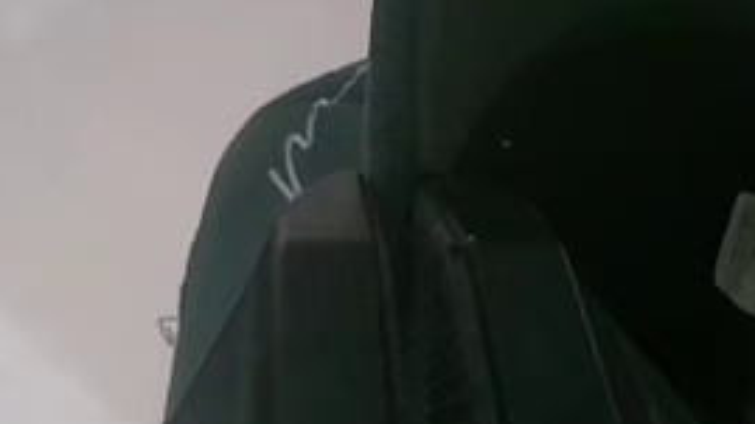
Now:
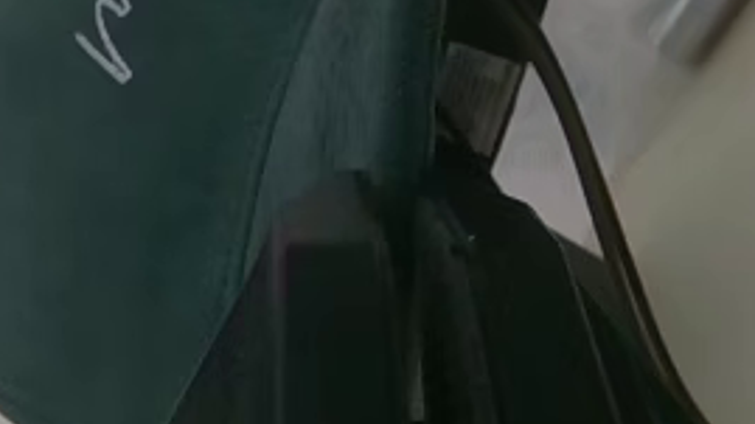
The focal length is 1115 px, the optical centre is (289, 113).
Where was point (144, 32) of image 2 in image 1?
moved
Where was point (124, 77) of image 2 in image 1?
moved
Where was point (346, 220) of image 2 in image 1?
on the gripper
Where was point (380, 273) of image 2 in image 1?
on the gripper
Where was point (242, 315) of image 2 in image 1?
on the gripper
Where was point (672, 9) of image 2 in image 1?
out of view
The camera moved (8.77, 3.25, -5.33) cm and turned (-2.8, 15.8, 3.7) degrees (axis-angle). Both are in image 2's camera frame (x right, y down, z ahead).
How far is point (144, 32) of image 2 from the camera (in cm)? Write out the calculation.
Match in image 1: it moved, so can't triangulate
Estimated depth ~ 18.4 cm
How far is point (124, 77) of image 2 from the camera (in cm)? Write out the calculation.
Match in image 1: it moved, so can't triangulate
Estimated depth ~ 18.2 cm
